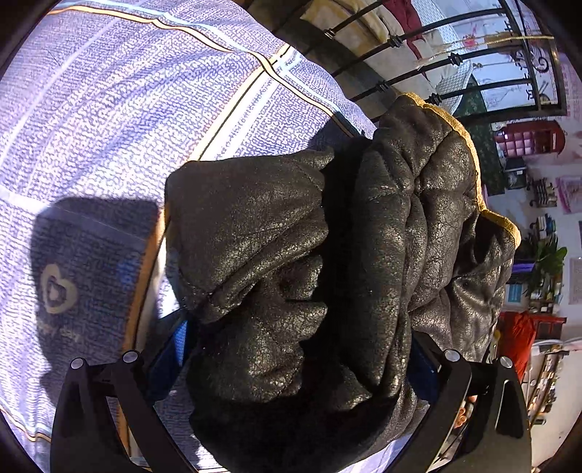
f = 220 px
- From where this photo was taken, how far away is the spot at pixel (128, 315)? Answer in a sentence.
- The depth is 7.3cm.
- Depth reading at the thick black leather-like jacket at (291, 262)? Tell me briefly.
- 8.3cm or so.
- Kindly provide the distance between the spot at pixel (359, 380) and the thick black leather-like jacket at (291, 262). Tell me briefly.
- About 5.1cm apart.
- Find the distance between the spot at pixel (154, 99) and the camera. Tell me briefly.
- Looks like 7.6cm.
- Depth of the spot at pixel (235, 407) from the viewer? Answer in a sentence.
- I'd say 6.3cm.
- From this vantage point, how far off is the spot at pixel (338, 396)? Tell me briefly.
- Somewhere near 6.3cm.
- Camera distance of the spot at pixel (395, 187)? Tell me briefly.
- Roughly 8.6cm from the viewpoint.
